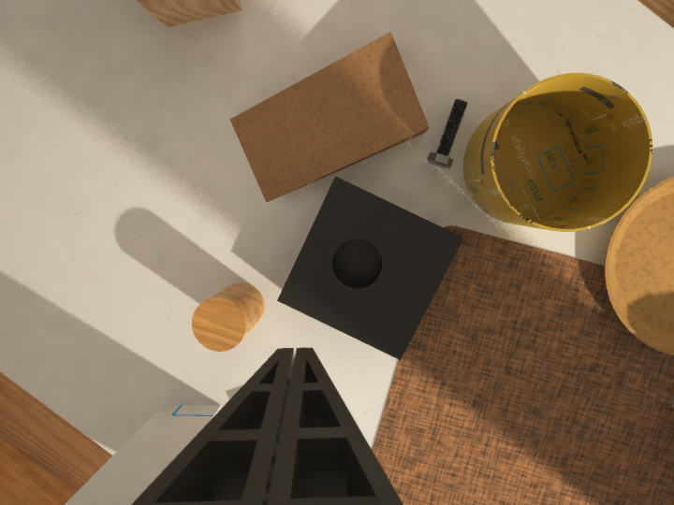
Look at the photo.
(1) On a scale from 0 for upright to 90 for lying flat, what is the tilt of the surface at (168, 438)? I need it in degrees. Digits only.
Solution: 0
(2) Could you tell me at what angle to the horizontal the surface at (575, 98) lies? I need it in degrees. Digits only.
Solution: 90
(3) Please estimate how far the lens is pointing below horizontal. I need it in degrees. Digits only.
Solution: 83
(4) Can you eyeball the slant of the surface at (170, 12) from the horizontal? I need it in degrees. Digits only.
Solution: 90
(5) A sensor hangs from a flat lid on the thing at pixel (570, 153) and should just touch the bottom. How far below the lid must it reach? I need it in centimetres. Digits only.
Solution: 7
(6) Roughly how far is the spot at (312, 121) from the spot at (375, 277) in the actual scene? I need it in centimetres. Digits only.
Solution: 12
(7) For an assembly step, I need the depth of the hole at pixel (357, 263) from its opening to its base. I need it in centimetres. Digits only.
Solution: 2
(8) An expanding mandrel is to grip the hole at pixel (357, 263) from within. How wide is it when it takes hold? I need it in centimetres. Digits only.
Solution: 3
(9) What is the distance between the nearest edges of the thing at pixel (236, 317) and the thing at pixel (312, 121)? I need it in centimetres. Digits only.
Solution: 7
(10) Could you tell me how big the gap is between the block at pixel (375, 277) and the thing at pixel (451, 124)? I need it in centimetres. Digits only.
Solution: 4
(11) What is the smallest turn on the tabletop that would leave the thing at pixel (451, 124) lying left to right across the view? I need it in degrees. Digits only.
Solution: 71
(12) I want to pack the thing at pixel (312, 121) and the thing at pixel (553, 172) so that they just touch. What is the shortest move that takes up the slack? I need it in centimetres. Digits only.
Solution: 3
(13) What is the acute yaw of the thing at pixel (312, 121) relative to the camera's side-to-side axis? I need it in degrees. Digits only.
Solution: 23
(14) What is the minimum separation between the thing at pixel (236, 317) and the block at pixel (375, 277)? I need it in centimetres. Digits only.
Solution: 2
